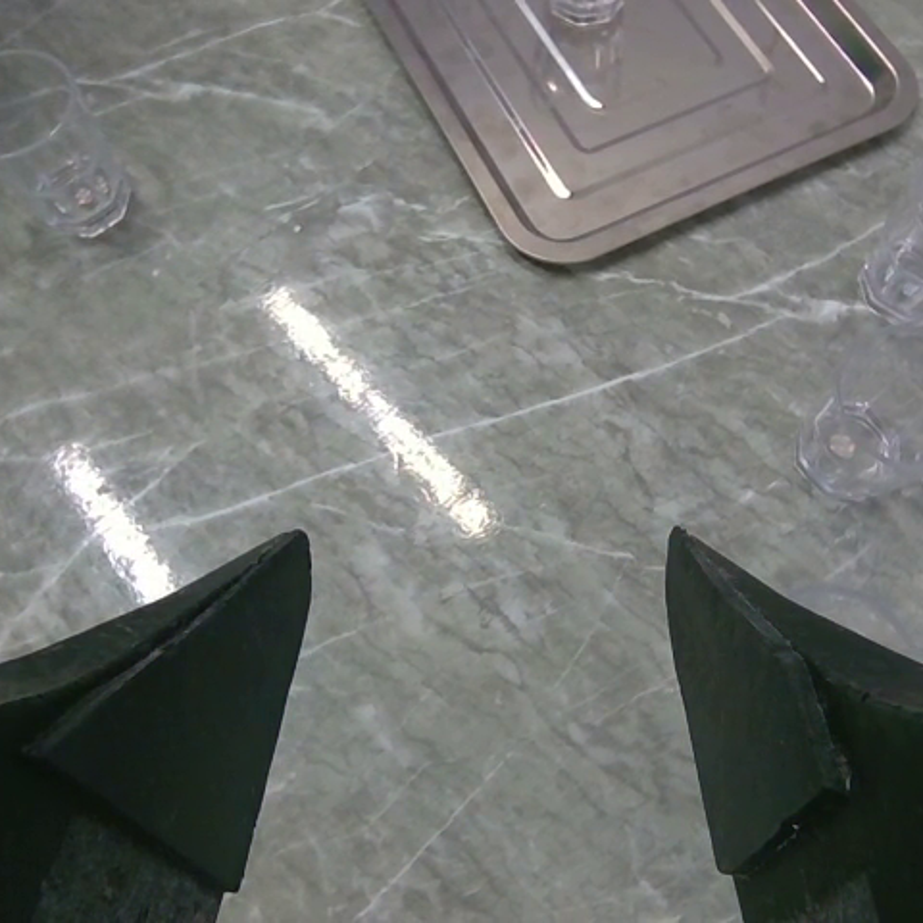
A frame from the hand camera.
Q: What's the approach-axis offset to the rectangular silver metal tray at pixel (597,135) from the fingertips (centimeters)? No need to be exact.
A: Looking down the gripper's axis, the fingertips are behind the rectangular silver metal tray at pixel (597,135) by 33 centimeters.
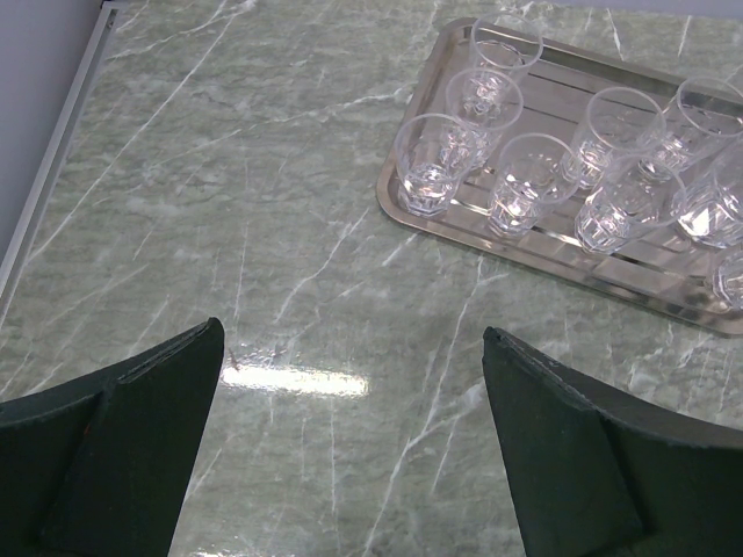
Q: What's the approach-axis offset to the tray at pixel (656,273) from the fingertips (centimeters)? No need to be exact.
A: Looking down the gripper's axis, the fingertips are behind the tray at pixel (656,273) by 18 centimeters.
